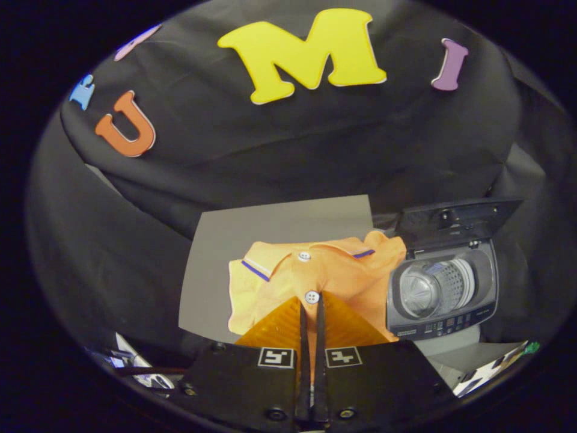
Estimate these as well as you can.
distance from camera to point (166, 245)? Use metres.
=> 0.952 metres
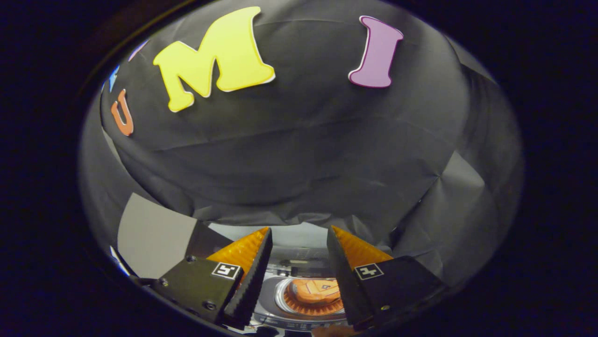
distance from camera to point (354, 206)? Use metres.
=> 0.827 metres
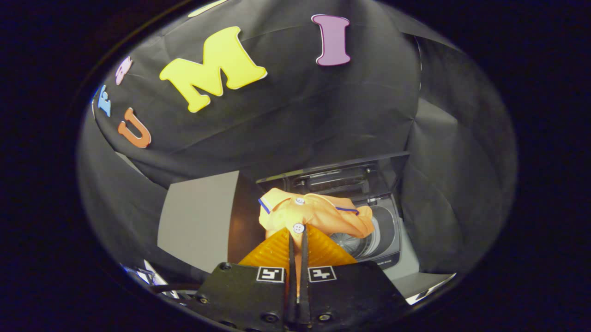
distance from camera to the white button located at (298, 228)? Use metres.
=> 0.123 metres
